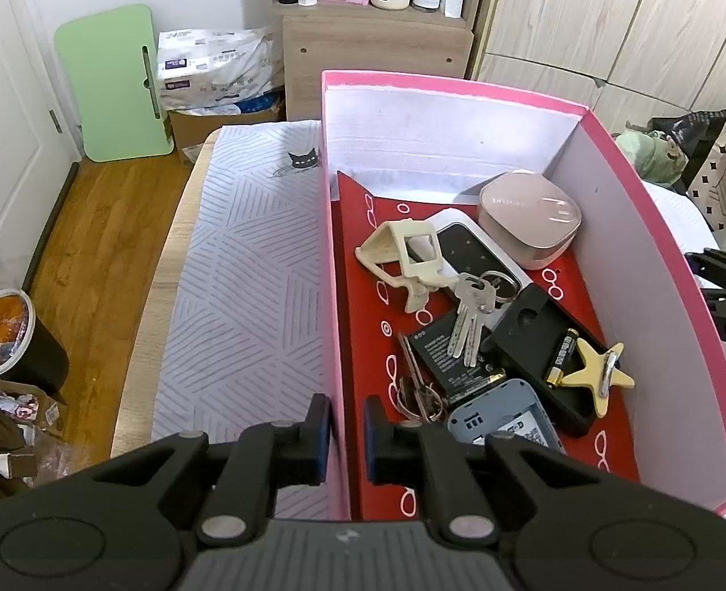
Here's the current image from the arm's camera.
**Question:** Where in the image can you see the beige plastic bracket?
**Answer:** (410, 251)

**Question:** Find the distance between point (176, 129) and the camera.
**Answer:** 119.7 centimeters

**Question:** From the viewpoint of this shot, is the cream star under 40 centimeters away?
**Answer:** yes

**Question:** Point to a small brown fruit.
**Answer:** not found

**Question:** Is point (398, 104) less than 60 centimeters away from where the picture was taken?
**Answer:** yes

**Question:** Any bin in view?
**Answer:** yes

